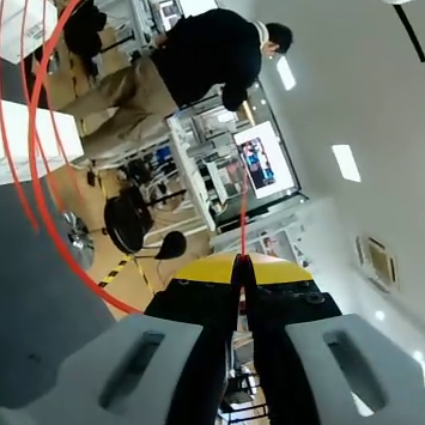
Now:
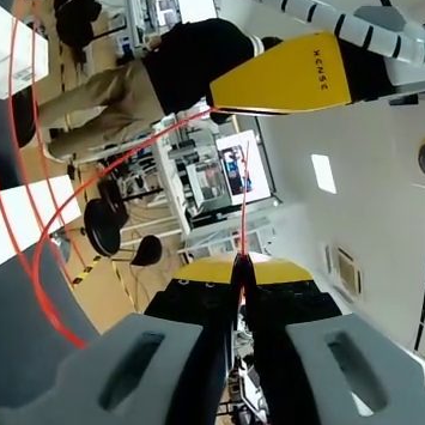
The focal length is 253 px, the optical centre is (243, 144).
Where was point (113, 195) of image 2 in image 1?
[135, 200]
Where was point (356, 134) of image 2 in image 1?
[373, 117]
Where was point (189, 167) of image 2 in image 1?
[210, 164]
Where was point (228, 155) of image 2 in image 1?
[247, 148]
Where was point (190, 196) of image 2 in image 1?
[214, 194]
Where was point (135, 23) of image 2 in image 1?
[142, 29]
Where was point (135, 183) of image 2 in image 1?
[158, 189]
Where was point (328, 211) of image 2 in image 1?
[355, 202]
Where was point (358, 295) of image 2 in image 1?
[393, 283]
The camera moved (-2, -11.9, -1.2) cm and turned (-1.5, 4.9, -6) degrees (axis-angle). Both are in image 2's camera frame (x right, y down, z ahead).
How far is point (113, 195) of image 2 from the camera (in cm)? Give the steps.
Match in image 1: (135, 200)
Lens distortion: too large to triangulate
Estimated depth ≈ 211.0 cm
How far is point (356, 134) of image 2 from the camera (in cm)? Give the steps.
Match in image 1: (373, 117)
Lens distortion: too large to triangulate
Estimated depth ≈ 260.9 cm
